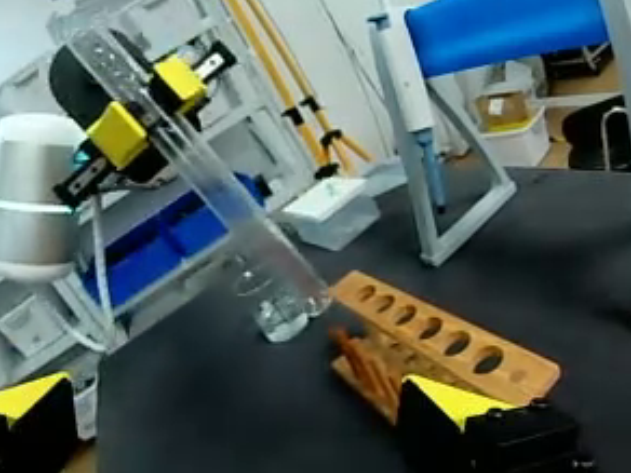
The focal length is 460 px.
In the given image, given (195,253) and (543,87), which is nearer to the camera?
(195,253)

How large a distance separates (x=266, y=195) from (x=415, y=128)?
66.82 inches

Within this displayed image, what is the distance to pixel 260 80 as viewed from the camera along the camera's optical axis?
6.206 feet

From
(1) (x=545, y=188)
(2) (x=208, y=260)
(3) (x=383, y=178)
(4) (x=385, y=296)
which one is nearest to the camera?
(4) (x=385, y=296)

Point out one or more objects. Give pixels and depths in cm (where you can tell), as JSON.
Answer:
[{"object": "tube", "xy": [247, 227]}, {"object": "rack", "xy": [446, 344], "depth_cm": 28.9}]

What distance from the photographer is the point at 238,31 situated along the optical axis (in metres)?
1.773

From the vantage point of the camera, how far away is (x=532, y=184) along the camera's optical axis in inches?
21.89

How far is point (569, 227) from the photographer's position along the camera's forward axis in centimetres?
44.1

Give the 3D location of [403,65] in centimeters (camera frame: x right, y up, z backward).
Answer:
(8.7, 16.0, -40.8)

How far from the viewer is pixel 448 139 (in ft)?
9.571

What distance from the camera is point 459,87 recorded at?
291.8cm

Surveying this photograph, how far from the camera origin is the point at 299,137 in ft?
6.699

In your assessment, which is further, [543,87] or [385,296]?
[543,87]

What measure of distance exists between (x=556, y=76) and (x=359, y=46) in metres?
1.635

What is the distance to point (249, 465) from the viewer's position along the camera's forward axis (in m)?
0.383

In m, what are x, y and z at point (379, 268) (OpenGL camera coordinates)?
(0.083, -0.042, -0.588)

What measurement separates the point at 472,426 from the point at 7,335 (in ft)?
7.016

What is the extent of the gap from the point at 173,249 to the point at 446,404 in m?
1.870
